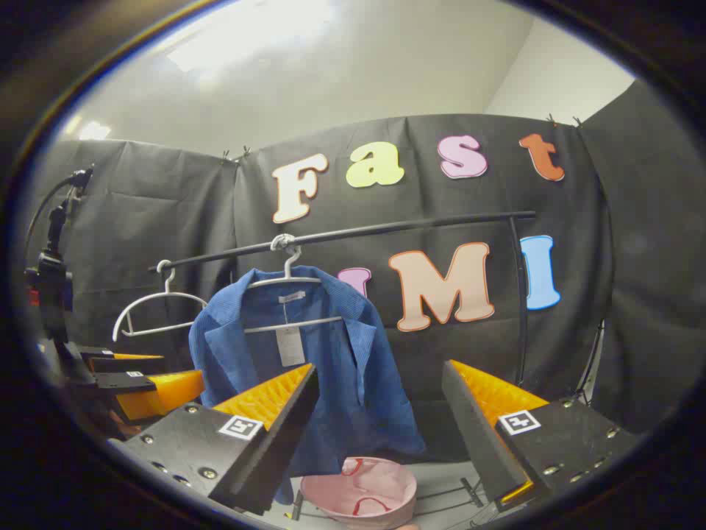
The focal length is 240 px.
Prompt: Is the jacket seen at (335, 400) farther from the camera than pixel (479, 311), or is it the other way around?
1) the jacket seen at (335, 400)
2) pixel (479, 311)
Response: 2

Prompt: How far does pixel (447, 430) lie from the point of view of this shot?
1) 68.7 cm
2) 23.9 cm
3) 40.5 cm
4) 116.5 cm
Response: 1

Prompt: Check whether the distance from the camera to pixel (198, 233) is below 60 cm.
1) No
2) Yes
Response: 1

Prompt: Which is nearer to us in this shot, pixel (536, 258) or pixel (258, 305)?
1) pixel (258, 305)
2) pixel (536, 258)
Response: 1

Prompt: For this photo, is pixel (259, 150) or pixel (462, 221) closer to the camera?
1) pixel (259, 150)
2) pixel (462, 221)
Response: 2

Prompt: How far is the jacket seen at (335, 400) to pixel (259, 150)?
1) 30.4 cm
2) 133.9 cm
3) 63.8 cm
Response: 2

